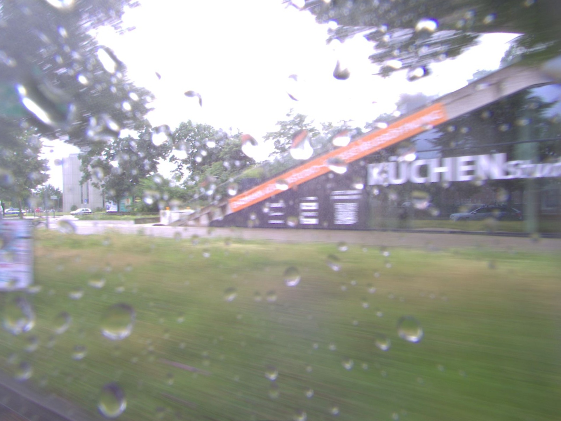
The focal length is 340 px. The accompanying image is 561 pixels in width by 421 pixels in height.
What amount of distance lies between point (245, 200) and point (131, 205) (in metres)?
36.8

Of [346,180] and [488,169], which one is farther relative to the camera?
[346,180]

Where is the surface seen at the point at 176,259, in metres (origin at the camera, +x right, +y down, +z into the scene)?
(-2.30, 1.05, 7.53)

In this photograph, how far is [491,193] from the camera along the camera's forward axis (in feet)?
44.7

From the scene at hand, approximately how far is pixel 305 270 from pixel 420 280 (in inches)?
82.7

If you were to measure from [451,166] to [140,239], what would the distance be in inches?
488

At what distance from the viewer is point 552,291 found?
509 centimetres

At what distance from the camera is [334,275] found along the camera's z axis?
18.7 ft

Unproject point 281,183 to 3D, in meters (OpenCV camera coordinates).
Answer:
(0.06, -1.39, 18.67)

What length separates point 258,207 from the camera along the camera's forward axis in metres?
19.6

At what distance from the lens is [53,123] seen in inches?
238

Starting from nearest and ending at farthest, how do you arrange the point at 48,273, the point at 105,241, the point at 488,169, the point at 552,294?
the point at 552,294, the point at 48,273, the point at 105,241, the point at 488,169

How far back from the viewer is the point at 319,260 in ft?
25.2

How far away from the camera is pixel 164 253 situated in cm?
848

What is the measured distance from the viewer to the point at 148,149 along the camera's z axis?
58809mm

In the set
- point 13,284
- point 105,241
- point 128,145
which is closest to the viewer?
point 13,284

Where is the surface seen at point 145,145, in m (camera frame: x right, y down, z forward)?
(-23.79, -11.09, 60.03)

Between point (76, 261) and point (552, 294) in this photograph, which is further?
point (76, 261)

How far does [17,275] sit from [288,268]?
4.44 m

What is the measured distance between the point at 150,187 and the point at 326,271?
4751cm

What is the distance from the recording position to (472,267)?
6027 millimetres

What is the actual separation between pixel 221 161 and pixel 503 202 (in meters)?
46.7

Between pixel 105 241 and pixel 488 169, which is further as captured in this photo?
pixel 488 169
